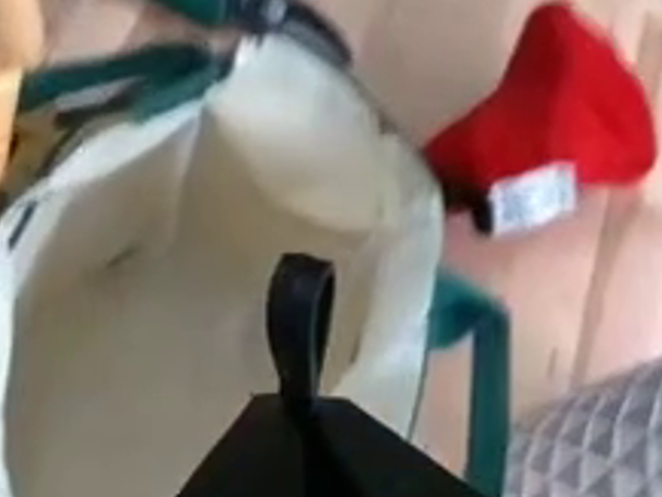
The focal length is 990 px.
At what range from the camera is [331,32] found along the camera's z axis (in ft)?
1.682

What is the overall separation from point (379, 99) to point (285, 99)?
0.636 feet

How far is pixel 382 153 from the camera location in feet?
1.101

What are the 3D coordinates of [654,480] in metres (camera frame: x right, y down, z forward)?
(0.111, 0.080, 0.354)

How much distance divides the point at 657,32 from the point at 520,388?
0.277 meters

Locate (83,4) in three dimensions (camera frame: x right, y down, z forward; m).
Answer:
(-0.116, -0.114, 0.453)

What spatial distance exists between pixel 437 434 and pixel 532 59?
187 millimetres

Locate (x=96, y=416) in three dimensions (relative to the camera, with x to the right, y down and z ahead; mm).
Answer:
(-93, 66, 382)

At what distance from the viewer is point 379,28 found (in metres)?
0.533

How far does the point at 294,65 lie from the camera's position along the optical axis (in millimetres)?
323

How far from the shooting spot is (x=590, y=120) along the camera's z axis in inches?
19.06

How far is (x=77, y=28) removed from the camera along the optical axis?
0.447 metres

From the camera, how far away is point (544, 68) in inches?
19.20

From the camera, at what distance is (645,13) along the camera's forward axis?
0.642 meters

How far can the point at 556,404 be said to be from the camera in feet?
1.463
